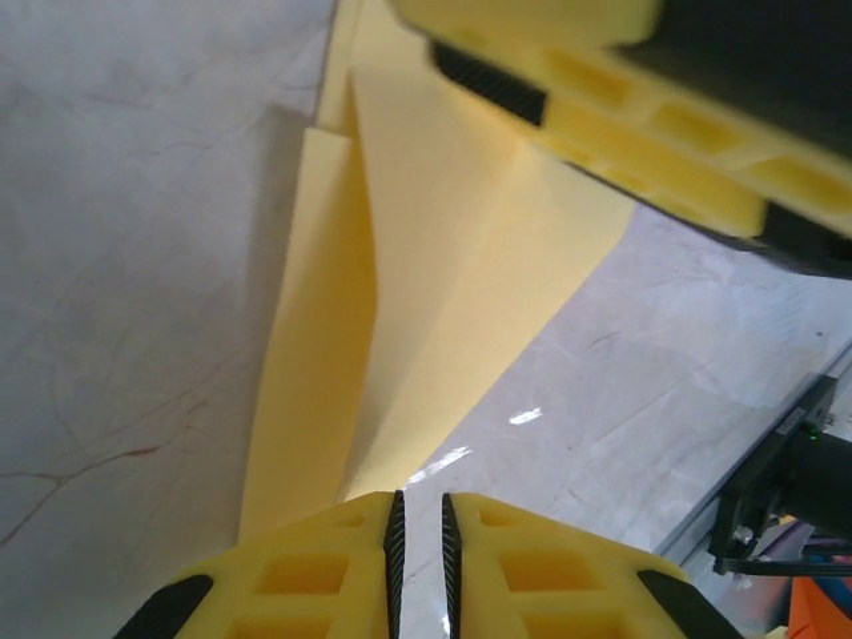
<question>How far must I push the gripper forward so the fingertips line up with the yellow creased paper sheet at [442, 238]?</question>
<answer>About 0.029 m.</answer>
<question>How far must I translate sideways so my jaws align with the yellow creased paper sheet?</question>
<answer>0.004 m to the right.</answer>
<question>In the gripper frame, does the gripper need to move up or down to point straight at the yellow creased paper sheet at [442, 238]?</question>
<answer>Up.</answer>
